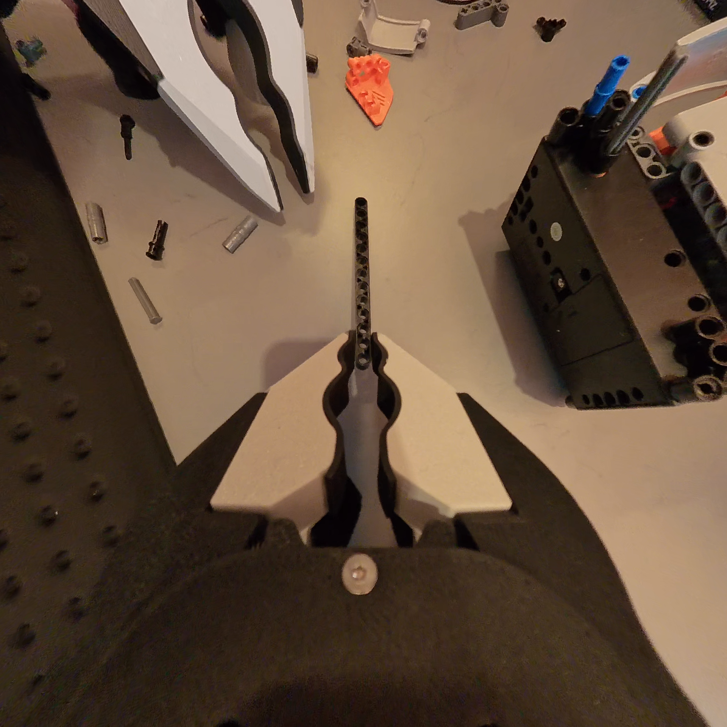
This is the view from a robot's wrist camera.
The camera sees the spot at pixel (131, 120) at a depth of 0.20 m.
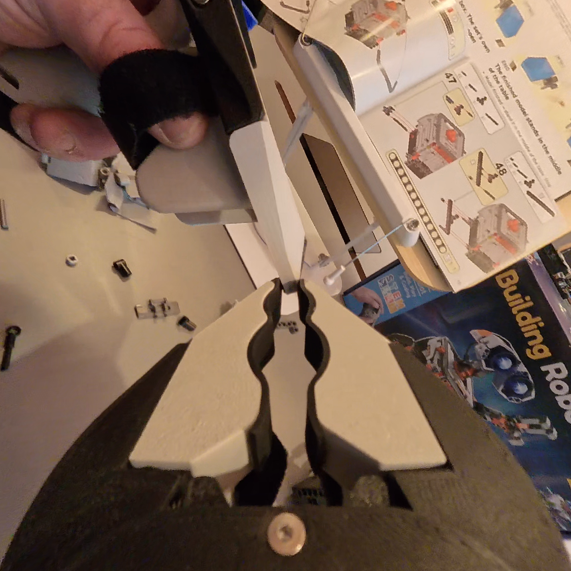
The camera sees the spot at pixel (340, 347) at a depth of 0.09 m.
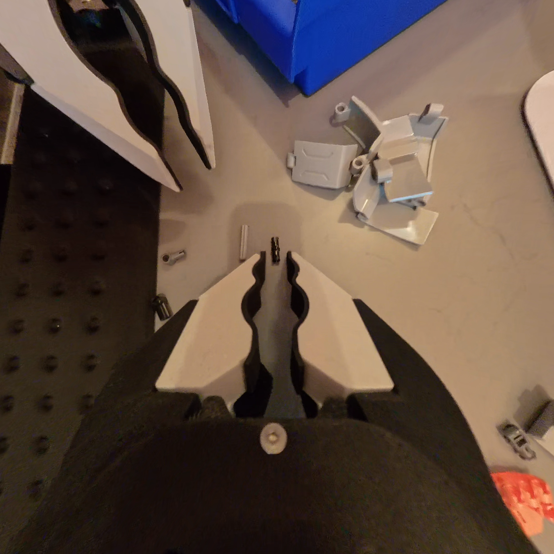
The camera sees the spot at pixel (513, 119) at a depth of 0.16 m.
